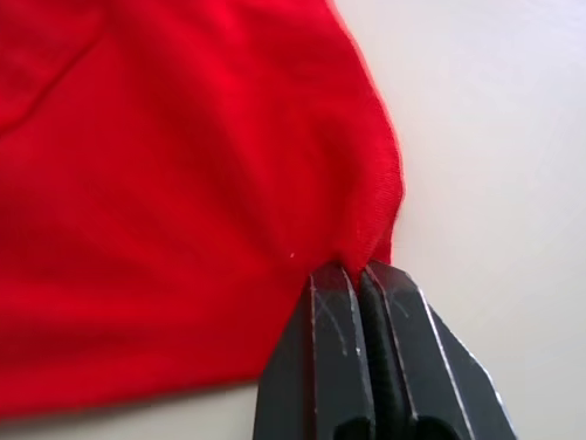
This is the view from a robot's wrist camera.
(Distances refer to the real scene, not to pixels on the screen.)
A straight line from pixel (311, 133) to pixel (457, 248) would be 1.9 inches long.
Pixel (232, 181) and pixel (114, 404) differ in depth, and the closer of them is pixel (114, 404).
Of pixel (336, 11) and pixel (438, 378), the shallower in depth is pixel (438, 378).
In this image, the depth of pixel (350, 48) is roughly 5.5 inches.
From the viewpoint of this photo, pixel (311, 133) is 4.8 inches away.
